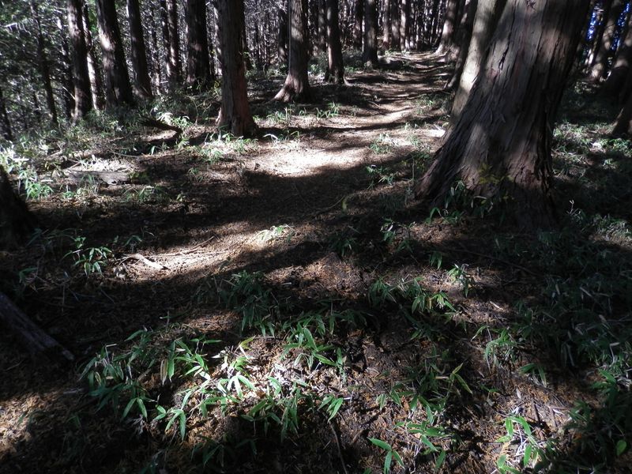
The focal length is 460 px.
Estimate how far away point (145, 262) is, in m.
3.073
